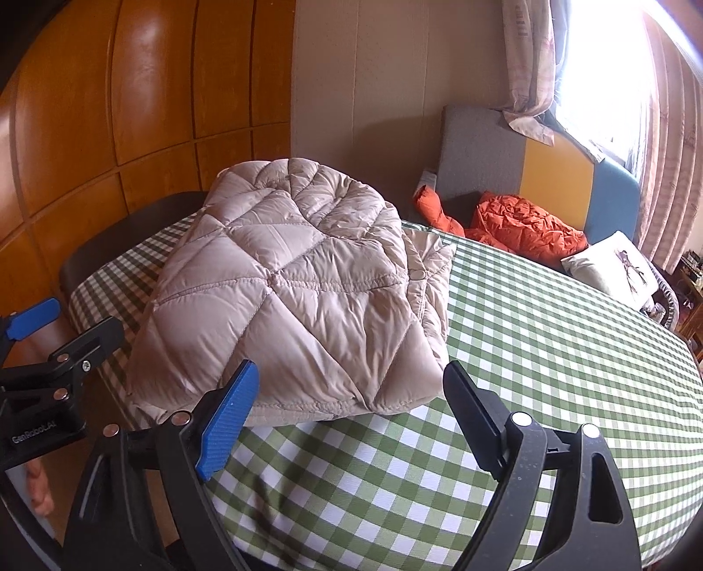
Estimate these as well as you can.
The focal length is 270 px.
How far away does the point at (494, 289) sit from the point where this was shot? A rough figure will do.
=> Around 37 centimeters
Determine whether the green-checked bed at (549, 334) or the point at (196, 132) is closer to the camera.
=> The green-checked bed at (549, 334)
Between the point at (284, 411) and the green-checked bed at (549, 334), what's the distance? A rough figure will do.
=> Around 35 centimeters
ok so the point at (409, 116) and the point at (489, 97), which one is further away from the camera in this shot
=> The point at (409, 116)
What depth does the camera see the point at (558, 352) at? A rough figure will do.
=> Around 27 centimeters
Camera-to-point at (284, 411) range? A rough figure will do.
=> Around 15 centimeters
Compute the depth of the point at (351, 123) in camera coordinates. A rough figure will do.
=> Around 125 centimeters
